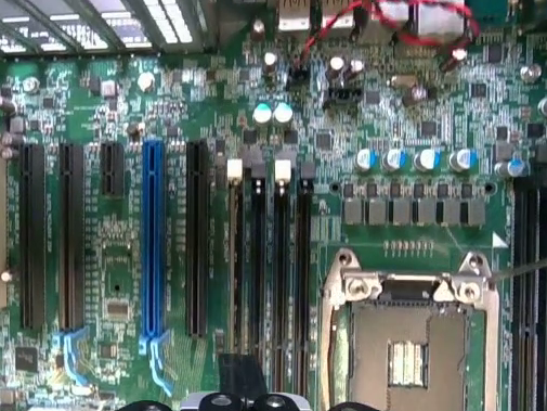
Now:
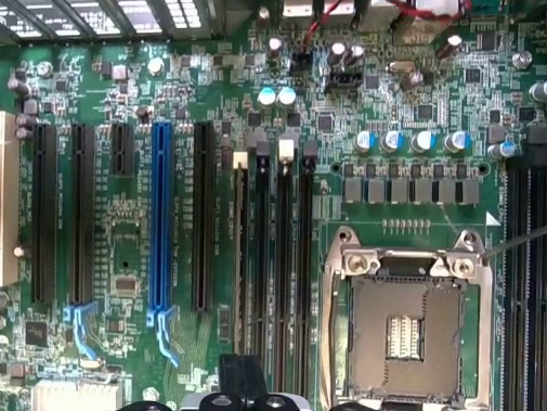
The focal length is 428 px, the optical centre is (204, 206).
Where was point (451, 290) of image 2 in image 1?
[455, 315]
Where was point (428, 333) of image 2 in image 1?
[432, 359]
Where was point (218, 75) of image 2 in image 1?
[211, 90]
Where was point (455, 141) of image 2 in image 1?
[460, 160]
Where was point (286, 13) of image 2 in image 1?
[282, 27]
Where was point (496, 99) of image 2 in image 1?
[503, 114]
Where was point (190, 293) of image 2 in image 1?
[184, 317]
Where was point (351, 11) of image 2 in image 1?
[350, 24]
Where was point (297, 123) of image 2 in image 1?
[294, 140]
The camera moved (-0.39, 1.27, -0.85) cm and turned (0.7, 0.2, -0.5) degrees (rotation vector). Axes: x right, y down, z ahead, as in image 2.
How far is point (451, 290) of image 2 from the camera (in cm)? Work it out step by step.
Same point in image 1: (455, 315)
Lens distortion: small
Without the rotation = (455, 315) rotated by (-0.7, -0.2, 0.5) degrees = (453, 323)
Parallax in y = 323 − 290 = 33 px
Pixels from centre = 323 − 206 = 117 px
Depth = (focal length × move down − pixels from centre × move ahead) ÷ parallax = (428 × 1.27 − 117 × (-0.85)) ÷ 33 = (543.56 − (-99.45)) ÷ 33 = 643.01 ÷ 33 = 19.5 cm
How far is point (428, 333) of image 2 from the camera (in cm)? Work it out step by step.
Same point in image 1: (432, 359)
Lens distortion: small
Without the rotation = (432, 359) rotated by (-0.7, -0.2, 0.5) degrees = (430, 367)
Parallax in y = 367 − 333 = 34 px
Pixels from centre = 367 − 206 = 161 px
Depth = (focal length × move down − pixels from centre × move ahead) ÷ parallax = (428 × 1.27 − 161 × (-0.85)) ÷ 34 = (543.56 − (-136.85)) ÷ 34 = 680.41 ÷ 34 = 20.0 cm
